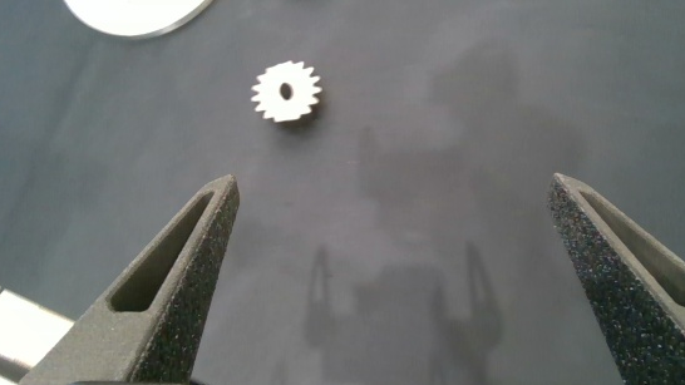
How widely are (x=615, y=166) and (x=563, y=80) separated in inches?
2.70

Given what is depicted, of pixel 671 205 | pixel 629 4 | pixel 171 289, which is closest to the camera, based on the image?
pixel 171 289

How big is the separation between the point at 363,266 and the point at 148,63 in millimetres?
230

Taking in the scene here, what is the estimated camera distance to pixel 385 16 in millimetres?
307

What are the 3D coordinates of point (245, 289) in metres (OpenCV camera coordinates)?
(-0.069, 0.069, 0.289)

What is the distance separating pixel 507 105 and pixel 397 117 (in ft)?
0.255

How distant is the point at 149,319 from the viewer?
0.247 ft

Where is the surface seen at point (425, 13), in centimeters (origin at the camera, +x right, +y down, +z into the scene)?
(6.2, -13.3, 30.3)

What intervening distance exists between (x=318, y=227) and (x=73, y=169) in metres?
0.197

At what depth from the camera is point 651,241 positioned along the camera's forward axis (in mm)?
90

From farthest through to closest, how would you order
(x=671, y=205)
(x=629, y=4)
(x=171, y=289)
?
(x=629, y=4) → (x=671, y=205) → (x=171, y=289)

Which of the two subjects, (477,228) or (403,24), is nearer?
(477,228)

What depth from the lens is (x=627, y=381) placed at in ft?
0.276

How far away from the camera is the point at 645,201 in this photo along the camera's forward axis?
26.3 centimetres

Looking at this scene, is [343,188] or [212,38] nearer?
[343,188]

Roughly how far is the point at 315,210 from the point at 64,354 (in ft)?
0.737

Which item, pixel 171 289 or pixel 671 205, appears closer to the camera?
pixel 171 289

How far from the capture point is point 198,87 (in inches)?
12.48

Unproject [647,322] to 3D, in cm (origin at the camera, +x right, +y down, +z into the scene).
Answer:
(6.1, 2.6, 7.8)

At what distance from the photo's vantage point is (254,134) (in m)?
0.306

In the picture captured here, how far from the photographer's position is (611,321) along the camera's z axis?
9.1 cm

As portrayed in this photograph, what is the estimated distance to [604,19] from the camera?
28.5cm

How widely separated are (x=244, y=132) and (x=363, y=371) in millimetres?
191
